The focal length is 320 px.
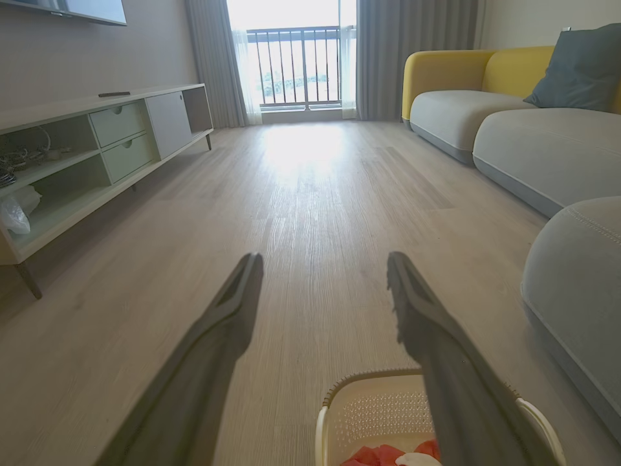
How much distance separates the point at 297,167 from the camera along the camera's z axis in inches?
78.70

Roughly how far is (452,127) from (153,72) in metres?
2.106

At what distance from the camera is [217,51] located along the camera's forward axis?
308.5 cm

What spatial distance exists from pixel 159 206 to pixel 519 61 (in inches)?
94.48

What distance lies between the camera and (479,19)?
294.4 cm

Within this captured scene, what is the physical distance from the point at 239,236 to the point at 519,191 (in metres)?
1.182

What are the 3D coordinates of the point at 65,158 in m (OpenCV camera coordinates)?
(-0.853, -0.261, 1.138)

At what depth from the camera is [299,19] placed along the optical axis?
315.1 cm

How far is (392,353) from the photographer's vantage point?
71.0cm

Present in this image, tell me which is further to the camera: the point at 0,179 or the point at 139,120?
the point at 139,120

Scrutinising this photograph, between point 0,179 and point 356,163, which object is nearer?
point 0,179

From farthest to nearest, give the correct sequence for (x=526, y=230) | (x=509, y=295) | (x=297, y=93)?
(x=297, y=93) → (x=526, y=230) → (x=509, y=295)

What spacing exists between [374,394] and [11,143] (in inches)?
53.95

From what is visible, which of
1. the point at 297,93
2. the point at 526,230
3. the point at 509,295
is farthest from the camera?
the point at 297,93

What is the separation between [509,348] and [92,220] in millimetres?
1692

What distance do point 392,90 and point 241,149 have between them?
5.959 ft

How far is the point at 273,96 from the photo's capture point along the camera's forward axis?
3.501 m

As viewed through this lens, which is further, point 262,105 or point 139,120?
point 262,105

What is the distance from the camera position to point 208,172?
2043 millimetres

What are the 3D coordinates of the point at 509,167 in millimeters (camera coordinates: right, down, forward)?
(889, -291, 1347)

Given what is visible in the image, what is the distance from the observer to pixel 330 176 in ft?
5.966

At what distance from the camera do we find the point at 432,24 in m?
3.020

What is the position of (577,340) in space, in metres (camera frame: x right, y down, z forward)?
(0.468, 0.189, 0.516)
